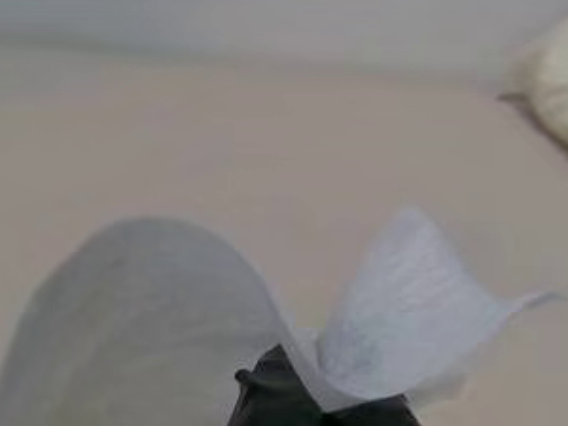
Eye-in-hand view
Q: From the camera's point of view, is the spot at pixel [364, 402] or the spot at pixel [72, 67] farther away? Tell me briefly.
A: The spot at pixel [72, 67], I'd say.
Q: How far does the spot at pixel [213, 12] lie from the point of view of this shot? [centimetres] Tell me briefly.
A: Close to 86.9 cm.
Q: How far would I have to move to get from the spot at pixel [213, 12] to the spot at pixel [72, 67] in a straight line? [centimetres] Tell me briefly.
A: Estimated: 16.6 cm.
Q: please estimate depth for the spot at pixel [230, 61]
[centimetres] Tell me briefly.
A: 88.6 cm from the camera.
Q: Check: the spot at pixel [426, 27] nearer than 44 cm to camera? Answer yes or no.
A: no
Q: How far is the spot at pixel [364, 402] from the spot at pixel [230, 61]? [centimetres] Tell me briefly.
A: About 83.2 cm apart.
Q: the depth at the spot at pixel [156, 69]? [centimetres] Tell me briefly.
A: Looks like 84.6 cm.
